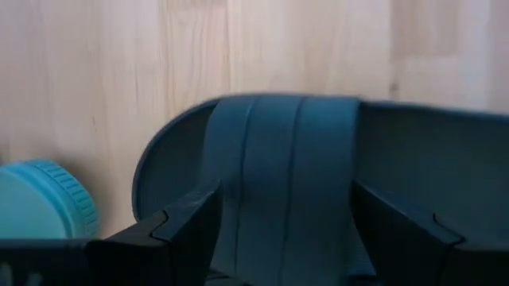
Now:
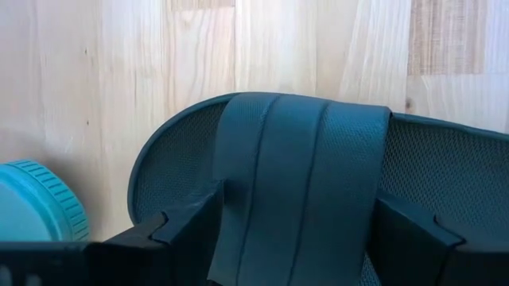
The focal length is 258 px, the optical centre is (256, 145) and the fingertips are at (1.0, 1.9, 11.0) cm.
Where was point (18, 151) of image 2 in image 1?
[32, 150]
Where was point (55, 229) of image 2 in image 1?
[68, 220]
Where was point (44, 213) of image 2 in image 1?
[58, 206]
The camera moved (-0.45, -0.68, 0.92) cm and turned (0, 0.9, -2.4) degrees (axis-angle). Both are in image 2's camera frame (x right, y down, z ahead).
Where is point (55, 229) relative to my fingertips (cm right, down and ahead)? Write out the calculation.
Match in image 1: (68, 220)
Lens distortion: small, but the point shifts too little to triangulate reliably
Depth by eye ≈ 14.6 cm
Right of the camera ≈ -11.6 cm
Down from the camera ≈ 4.9 cm
From the fingertips = (right, down, depth) - fingertips = (-11.6, 4.9, 14.6) - (1.0, 1.9, 11.0) = (-12.6, 3.0, 3.6) cm
Between the fingers? no
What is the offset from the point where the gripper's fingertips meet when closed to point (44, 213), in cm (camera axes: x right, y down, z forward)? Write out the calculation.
Match in image 1: (58, 206)
Lens distortion: small
With the camera's turn undone = (58, 206) rotated by (0, -0.9, 2.4) degrees = (49, 198)
Disparity in y = 198 - 213 = -15 px
Pixels from centre = 198 - 145 = 53 px
Depth = (focal length * move down - pixels from centre * move ahead) / disparity = (258 * (-0.68) - 53 * 0.92) / (-15) = (-175.44 - 48.76) / (-15) = -224.2 / (-15) = 14.9 cm
Right of the camera ≈ -12.4 cm
Down from the camera ≈ 4.0 cm
From the fingertips = (right, down, depth) - fingertips = (-12.4, 4.0, 14.9) - (1.0, 1.9, 11.0) = (-13.4, 2.1, 3.9) cm
Between the fingers? no
